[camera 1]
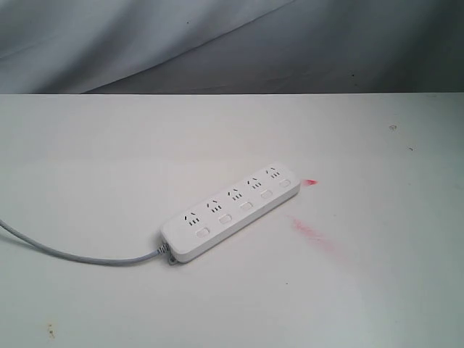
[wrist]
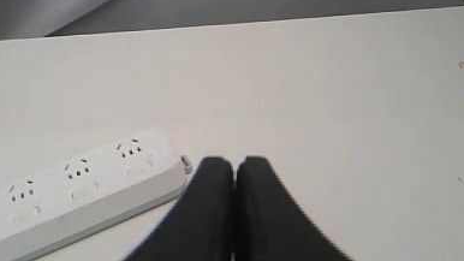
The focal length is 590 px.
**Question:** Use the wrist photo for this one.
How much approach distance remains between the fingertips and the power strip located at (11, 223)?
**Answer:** 26 centimeters

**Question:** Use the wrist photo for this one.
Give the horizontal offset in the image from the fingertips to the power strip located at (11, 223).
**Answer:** 15 centimeters left

